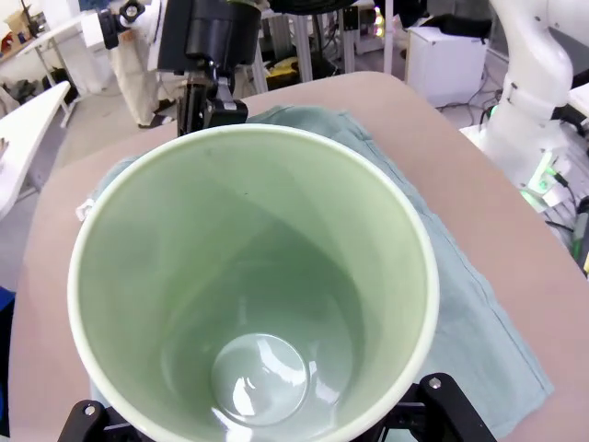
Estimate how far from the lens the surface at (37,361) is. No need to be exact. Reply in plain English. Roughly 25 centimetres.
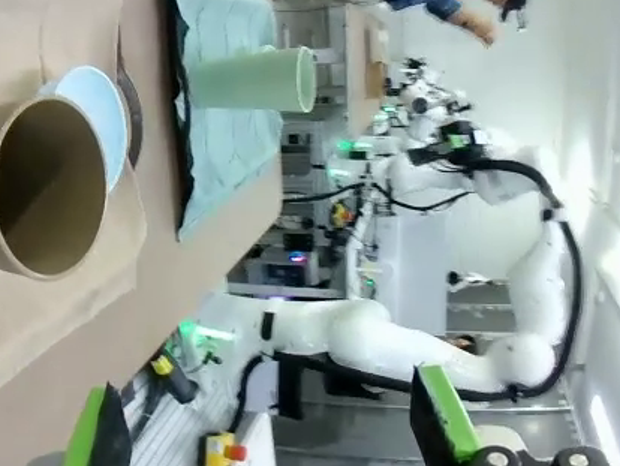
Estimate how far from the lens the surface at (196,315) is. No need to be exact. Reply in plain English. Roughly 108 centimetres.
